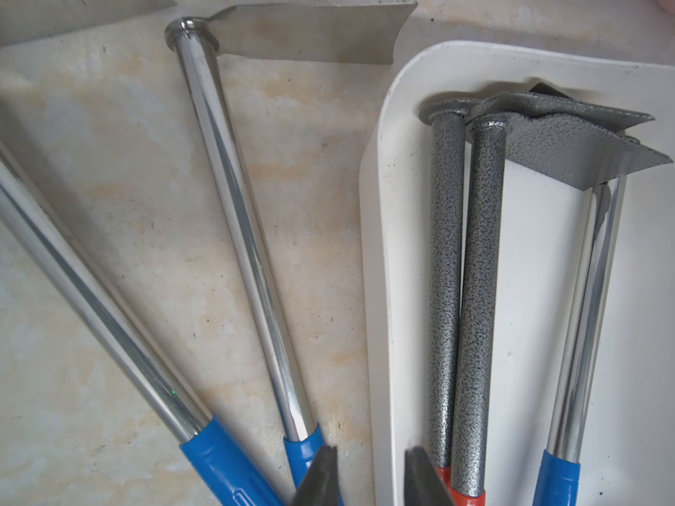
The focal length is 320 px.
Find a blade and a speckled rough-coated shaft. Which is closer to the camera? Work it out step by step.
Blade: at (292, 32), depth ≈ 19.0 cm
Speckled rough-coated shaft: at (485, 129), depth ≈ 21.1 cm
Comparison: 19.0 < 21.1
Answer: blade
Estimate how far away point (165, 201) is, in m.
0.201
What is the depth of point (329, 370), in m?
0.231
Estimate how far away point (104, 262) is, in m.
0.194
